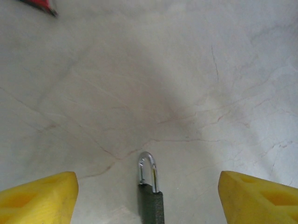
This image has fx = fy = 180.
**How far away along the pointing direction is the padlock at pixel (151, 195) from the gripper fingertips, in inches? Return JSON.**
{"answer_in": 1.2}

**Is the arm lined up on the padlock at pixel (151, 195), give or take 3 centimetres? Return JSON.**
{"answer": false}

